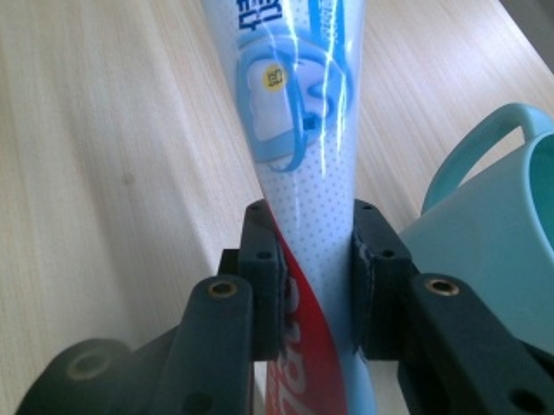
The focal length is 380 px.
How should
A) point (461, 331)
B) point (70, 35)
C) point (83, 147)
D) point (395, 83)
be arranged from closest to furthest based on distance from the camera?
1. point (461, 331)
2. point (83, 147)
3. point (70, 35)
4. point (395, 83)

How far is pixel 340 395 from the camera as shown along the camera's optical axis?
0.261 ft

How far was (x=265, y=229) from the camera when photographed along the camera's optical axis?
82 mm

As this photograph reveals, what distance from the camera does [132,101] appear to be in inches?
7.90

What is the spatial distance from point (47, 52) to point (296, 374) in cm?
20.6

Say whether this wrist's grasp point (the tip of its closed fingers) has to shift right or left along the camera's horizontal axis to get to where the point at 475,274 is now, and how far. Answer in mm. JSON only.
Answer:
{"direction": "right", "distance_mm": 64}

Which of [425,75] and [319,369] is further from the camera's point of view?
[425,75]

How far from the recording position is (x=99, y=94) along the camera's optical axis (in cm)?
19.6

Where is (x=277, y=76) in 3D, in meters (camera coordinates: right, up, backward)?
(0.000, 0.026, -0.074)

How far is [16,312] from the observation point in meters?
0.141

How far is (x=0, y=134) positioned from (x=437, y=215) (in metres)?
0.199

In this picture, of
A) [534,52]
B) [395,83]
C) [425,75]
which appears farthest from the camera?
[534,52]

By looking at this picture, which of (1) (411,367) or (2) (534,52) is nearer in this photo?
(1) (411,367)

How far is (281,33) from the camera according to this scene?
7.4 centimetres

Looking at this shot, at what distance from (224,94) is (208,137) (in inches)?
1.39

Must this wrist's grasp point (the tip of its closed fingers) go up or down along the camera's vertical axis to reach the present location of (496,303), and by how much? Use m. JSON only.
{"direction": "down", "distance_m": 0.027}

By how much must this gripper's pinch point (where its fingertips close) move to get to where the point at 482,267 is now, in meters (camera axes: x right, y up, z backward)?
(0.064, -0.015, -0.020)

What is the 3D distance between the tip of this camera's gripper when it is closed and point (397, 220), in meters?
0.136

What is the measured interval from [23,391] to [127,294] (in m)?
0.047

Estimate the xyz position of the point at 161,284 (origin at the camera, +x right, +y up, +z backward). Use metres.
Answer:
(-0.051, -0.034, -0.165)

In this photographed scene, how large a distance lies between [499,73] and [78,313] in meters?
0.406

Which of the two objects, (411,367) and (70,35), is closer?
(411,367)

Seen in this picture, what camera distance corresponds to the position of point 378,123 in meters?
0.266

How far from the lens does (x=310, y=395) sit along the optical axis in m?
0.080

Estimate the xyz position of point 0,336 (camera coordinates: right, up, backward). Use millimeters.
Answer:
(-101, -47, -136)

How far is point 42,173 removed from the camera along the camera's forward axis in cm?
16.6

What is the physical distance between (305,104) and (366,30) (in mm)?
281
